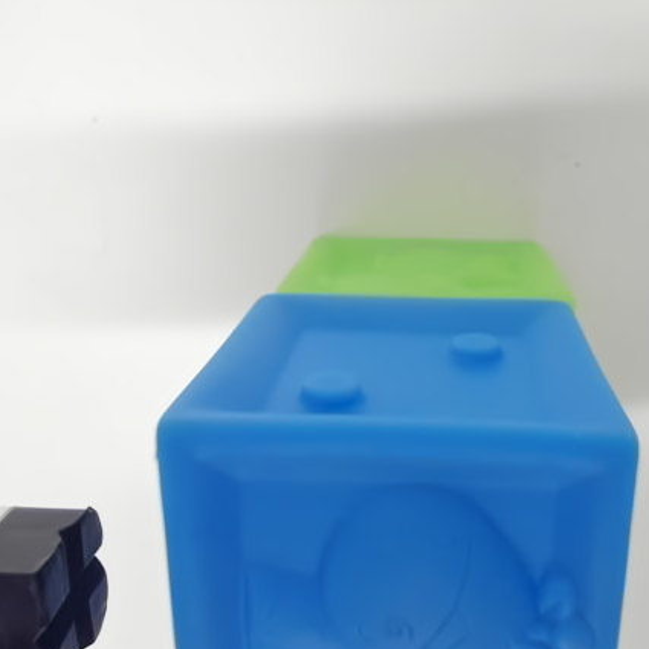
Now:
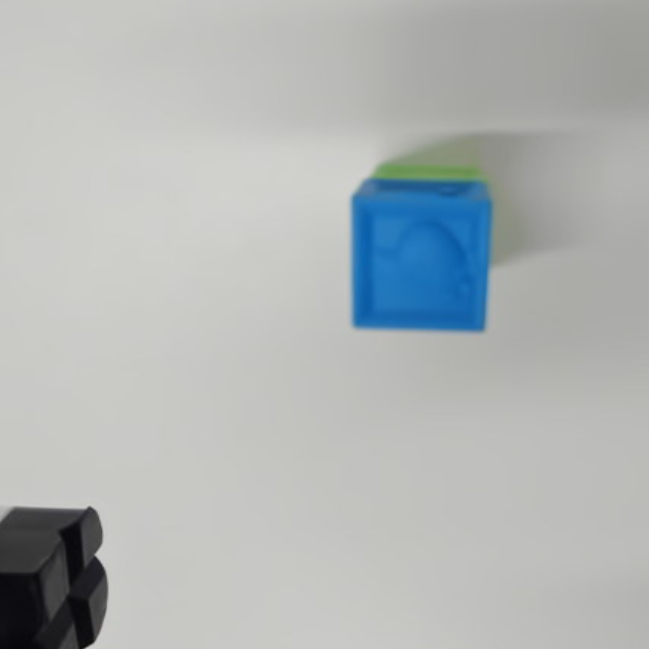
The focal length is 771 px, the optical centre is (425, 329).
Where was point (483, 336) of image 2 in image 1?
hidden
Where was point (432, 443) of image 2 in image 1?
out of view
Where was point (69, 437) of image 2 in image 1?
out of view
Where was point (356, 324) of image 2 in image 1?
out of view
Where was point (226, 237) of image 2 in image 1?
[10, 379]
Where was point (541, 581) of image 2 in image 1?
out of view
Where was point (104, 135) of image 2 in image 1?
out of view
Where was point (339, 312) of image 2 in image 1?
hidden
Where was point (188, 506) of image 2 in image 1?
out of view
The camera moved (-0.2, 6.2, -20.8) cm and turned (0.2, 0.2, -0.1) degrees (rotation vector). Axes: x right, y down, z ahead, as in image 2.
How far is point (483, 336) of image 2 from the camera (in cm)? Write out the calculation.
Same point in image 1: hidden, so can't triangulate
Depth by eye: about 42.0 cm
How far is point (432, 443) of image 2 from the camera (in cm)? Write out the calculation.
Same point in image 1: out of view, so can't triangulate
Depth by eye: about 43.9 cm
